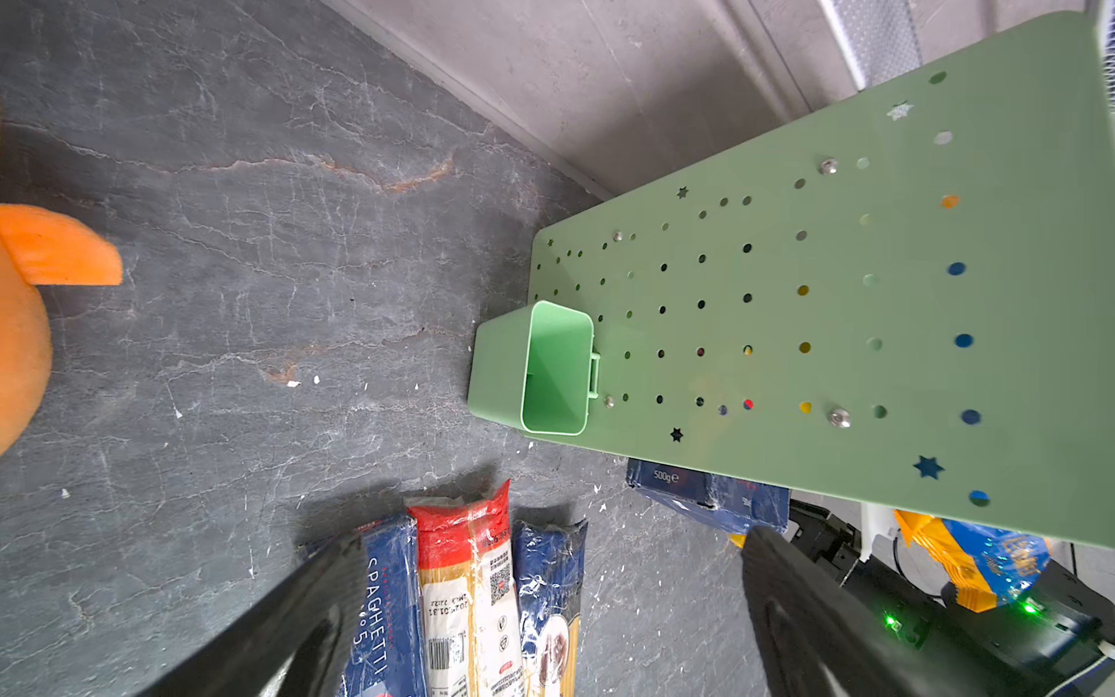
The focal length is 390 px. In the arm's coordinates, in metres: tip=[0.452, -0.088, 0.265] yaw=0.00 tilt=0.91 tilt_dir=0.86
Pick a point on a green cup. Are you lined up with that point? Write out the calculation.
Green cup: at (555, 367)
Going straight down, the gripper lands at: (328, 457)
Gap right in the image ≈ 0.158 m
Gap up in the image ≈ 0.065 m
Image right, in the arm's axes = (cos(yaw), sin(yaw)) = (cos(0.00), sin(0.00)) = (1.000, 0.000)
Image up, in the arm's axes = (-sin(yaw), cos(yaw)) = (0.000, 1.000)
Move = gap right × image right + gap up × image up = 0.158 × (1.000, 0.000) + 0.065 × (0.000, 1.000) = (0.158, 0.065) m
Target = tip + move = (0.452, -0.088) + (0.158, 0.065) = (0.610, -0.023) m
Distance to move = √(0.158² + 0.065²) = 0.171 m
Lined up (within 0.02 m)? 0.171 ≥ 0.02, so no
